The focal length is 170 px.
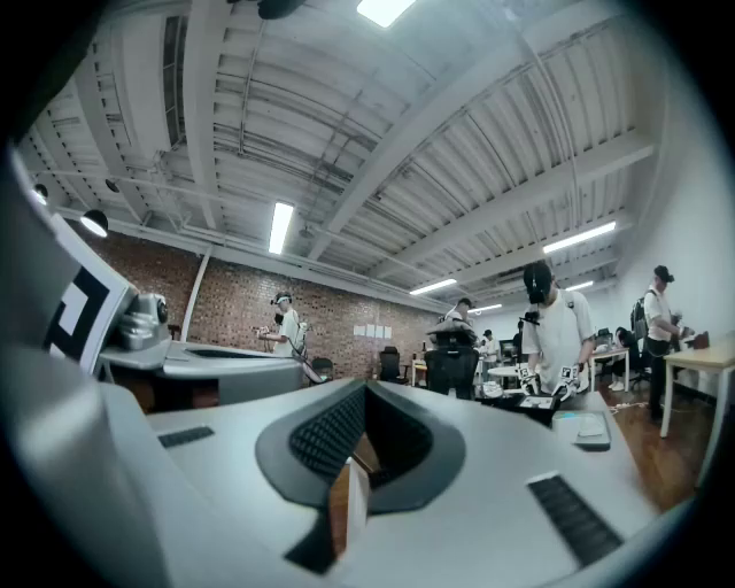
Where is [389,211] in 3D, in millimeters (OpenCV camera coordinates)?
(359, -1218, 2471)

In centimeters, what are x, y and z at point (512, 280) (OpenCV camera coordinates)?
(367.5, -29.0, 358.7)

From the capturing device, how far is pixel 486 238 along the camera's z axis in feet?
9.241

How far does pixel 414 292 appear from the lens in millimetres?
4096

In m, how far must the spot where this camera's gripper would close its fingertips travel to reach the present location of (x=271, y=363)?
0.061

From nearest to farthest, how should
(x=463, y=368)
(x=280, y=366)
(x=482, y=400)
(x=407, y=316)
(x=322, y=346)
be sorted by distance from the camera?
(x=280, y=366), (x=482, y=400), (x=463, y=368), (x=322, y=346), (x=407, y=316)

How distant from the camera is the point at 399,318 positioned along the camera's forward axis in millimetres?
4831

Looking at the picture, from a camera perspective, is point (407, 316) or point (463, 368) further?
point (407, 316)

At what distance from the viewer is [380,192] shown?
83.41 inches

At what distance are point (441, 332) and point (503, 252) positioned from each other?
306.8 cm

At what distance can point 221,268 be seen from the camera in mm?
2693

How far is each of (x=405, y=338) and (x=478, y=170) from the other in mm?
4214

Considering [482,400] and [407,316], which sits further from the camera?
[407,316]

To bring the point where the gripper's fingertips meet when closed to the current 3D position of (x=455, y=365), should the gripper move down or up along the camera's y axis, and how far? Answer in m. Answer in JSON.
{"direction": "down", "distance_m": 0.641}

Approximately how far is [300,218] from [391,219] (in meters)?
1.470

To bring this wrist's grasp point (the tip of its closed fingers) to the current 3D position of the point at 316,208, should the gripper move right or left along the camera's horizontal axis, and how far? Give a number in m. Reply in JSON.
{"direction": "left", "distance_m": 0.745}

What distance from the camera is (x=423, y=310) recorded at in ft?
18.310

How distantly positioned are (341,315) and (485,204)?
341.1 cm

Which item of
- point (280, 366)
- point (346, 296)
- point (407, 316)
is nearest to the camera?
point (280, 366)

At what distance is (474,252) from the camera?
3293mm

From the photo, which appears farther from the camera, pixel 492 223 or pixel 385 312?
pixel 385 312

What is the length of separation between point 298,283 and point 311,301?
48.6 centimetres

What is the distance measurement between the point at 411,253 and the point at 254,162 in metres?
2.865

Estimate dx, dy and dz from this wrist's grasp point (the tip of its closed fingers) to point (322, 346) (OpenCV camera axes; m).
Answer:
(-0.912, 1.076, 3.374)

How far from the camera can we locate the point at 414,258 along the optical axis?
3166mm

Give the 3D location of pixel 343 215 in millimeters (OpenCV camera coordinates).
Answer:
(-281, -977, 2082)

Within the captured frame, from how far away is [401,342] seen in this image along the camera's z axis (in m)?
4.649
